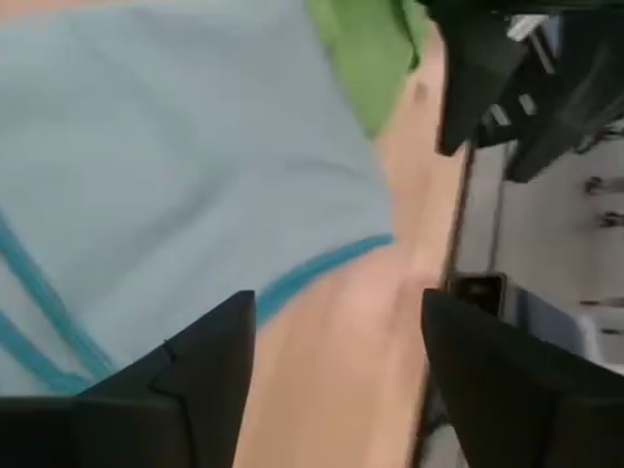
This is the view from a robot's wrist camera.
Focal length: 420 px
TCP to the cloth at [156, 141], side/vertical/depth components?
3.0 inches left, then 1.2 inches up, then 3.8 inches forward

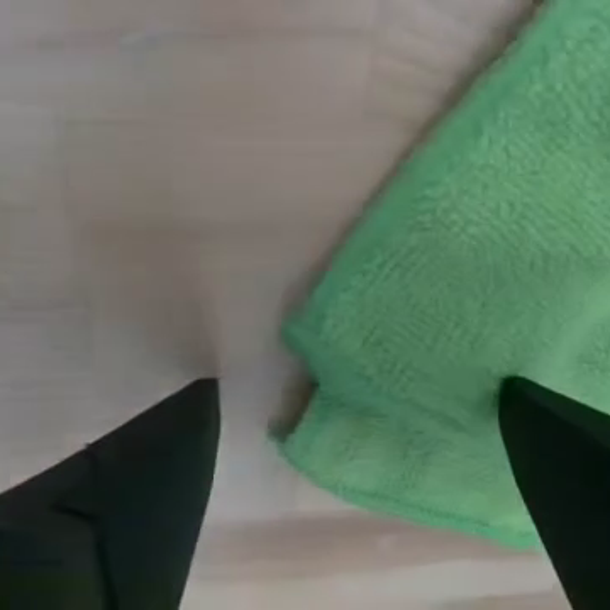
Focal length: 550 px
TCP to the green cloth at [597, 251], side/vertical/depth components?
1.8 inches right, then 1.2 inches up, then 0.4 inches forward

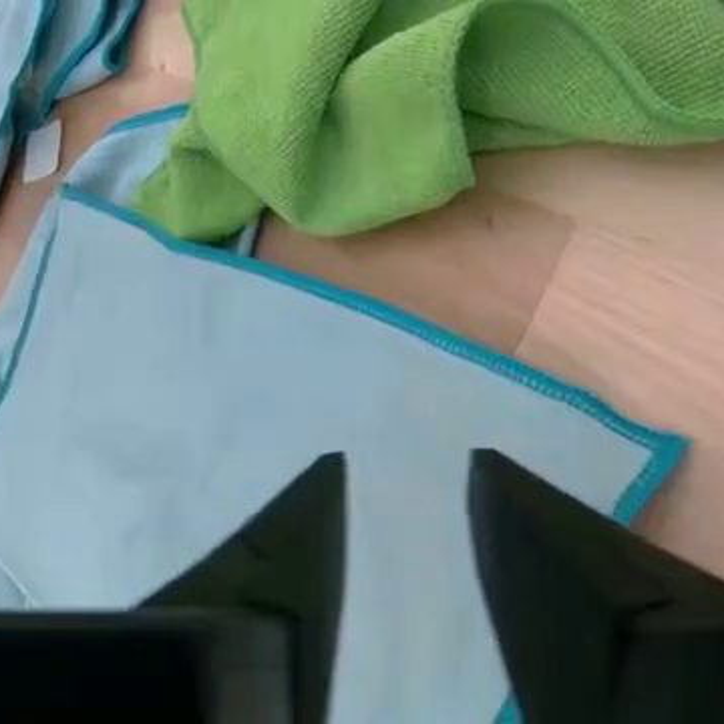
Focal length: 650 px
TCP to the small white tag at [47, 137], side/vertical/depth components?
8.1 inches left, then 1.9 inches up, then 13.9 inches forward

